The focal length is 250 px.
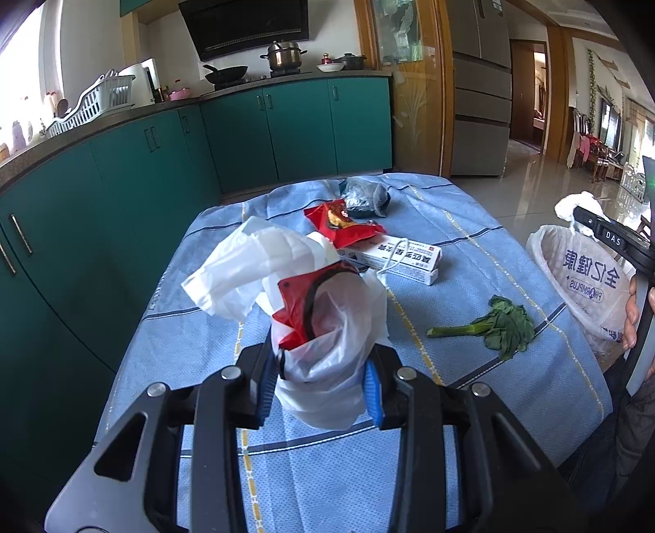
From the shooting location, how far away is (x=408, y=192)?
1.372 feet

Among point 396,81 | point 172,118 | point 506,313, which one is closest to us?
point 506,313

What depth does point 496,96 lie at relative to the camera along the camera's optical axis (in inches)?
48.68

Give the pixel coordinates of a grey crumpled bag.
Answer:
(364, 197)

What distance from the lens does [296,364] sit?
9.0cm

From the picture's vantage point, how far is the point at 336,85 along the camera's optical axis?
135.2cm

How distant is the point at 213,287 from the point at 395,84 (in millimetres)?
1847

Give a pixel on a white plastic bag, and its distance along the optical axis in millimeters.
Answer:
[328,328], 93 millimeters

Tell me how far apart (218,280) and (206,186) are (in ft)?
5.087

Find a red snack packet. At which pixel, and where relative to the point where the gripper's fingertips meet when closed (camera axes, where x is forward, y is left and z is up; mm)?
(344, 226), offset (146, -30, 78)

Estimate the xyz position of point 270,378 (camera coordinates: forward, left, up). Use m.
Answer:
(0.084, 0.017, -0.041)

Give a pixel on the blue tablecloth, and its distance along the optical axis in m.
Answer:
(471,254), 0.280 m

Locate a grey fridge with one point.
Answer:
[479, 94]

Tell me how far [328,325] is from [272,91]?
1.713 m

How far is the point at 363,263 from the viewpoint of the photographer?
28.4 centimetres

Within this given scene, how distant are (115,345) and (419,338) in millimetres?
714

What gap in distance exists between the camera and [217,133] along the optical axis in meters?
1.440

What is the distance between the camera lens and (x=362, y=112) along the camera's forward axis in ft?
4.887

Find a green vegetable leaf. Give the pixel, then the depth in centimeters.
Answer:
(495, 324), 18.5 centimeters

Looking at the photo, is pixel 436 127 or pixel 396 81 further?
pixel 396 81

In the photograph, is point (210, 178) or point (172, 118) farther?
point (210, 178)

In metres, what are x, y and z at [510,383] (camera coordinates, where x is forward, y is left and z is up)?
(0.149, -0.165, -0.101)

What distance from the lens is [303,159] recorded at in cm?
166.5
